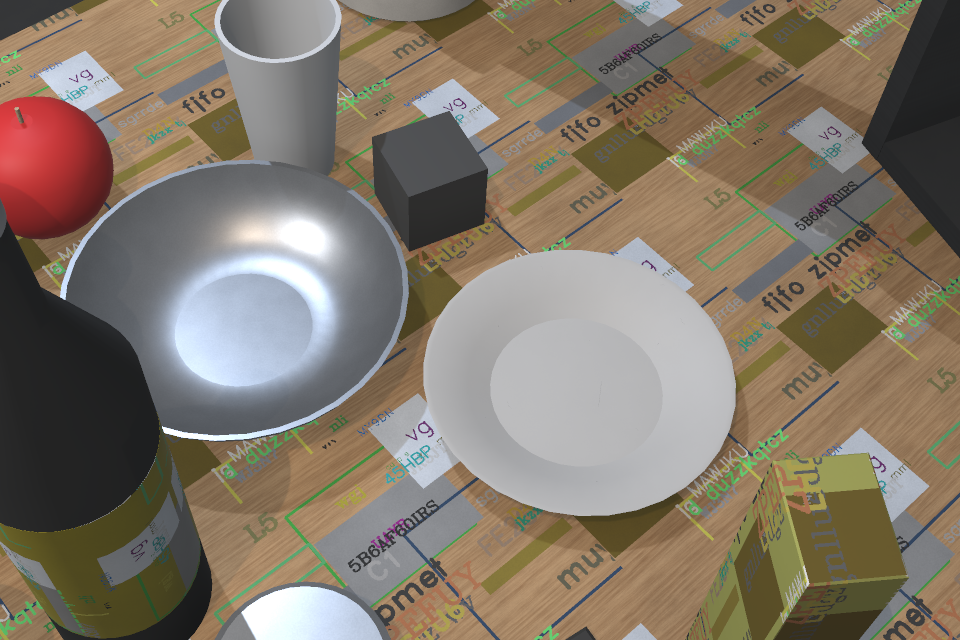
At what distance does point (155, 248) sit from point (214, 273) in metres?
0.036

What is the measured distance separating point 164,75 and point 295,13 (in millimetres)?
139

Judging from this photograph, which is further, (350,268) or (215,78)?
(215,78)

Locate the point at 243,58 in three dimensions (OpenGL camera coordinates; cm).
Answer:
(-12.5, 13.8, -66.1)

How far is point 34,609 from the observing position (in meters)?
0.602

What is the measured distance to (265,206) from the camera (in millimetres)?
723

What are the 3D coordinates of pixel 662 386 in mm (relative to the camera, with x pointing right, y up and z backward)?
(100, -36, -683)

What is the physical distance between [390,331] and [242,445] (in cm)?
9.8

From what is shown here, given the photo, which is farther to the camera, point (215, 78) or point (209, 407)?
point (215, 78)

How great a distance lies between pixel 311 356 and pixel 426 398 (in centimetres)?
7.5

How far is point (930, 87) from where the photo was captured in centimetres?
74.9

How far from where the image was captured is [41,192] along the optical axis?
677 millimetres

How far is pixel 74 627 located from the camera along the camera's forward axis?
0.548 m

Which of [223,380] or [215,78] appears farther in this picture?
[215,78]

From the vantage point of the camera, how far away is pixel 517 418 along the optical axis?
0.669 m

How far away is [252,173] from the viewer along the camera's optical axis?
71.8cm

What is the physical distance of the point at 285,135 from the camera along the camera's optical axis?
712 mm
